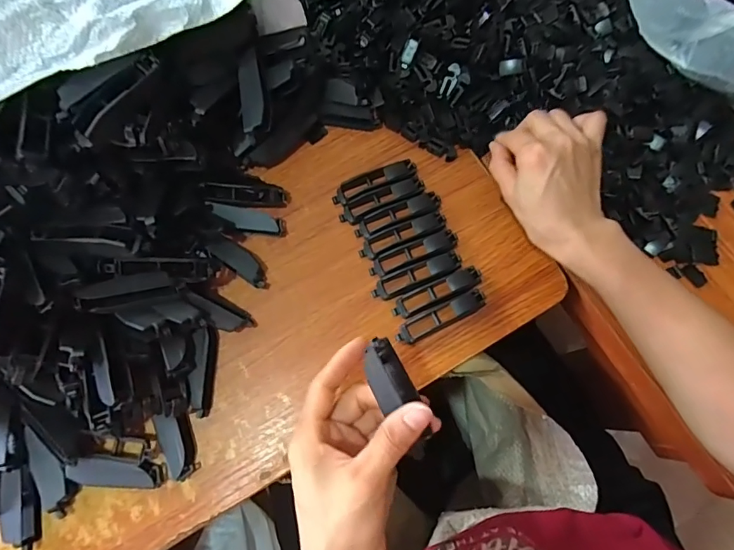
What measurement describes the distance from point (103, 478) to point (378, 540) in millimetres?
212

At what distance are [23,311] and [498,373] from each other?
1.297ft

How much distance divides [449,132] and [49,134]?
0.302m

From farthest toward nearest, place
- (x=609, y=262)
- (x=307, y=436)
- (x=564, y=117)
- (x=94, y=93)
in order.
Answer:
(x=564, y=117), (x=609, y=262), (x=94, y=93), (x=307, y=436)

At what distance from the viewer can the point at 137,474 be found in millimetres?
331

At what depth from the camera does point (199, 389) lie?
0.351 meters

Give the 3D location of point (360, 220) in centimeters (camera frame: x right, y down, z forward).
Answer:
(-0.6, -4.8, 39.8)

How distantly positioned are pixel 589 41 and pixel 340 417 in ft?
1.248

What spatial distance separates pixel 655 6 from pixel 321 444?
0.413 m

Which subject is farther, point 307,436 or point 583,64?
point 583,64

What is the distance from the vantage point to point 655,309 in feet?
1.032

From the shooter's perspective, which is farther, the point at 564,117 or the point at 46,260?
the point at 564,117

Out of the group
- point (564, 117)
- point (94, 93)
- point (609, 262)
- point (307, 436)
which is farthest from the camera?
point (564, 117)

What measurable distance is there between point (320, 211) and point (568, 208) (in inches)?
7.99

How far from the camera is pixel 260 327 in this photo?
14.96 inches

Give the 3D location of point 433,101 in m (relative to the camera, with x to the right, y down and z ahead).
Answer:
(0.059, -0.154, 0.407)

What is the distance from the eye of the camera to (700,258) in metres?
0.393

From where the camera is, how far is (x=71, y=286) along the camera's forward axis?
12.65 inches

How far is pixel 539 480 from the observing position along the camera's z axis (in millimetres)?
447

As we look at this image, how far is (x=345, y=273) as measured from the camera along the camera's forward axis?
0.391 m

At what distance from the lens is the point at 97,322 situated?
0.334 metres

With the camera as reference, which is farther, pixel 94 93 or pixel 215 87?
pixel 215 87

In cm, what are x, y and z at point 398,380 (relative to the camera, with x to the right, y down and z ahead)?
(1.9, 6.4, 27.6)
